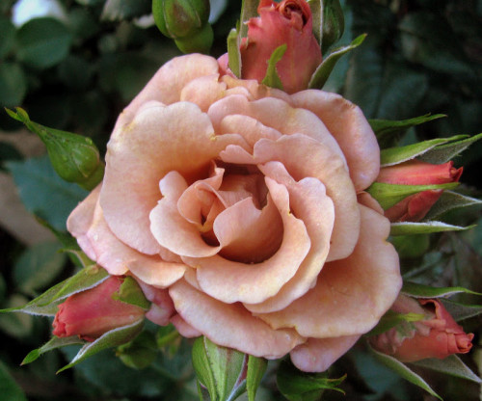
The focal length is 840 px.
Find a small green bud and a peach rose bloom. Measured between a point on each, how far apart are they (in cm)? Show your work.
Small green bud: at (67, 152), depth ≈ 21.8 cm
Peach rose bloom: at (247, 213), depth ≈ 19.5 cm
Difference across the image ≈ 4.9 cm
Depth difference = 21.8 − 19.5 = 2.3 cm
Straight-line distance = √(difference across the image² + depth difference²) = √(4.9² + 2.3²) = 5.4 cm
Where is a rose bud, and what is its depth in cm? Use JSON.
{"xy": [423, 333], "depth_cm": 21.1}
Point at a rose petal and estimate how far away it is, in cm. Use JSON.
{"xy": [152, 162], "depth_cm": 20.0}
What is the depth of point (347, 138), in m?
0.20
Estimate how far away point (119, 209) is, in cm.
20.0
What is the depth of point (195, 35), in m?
0.23
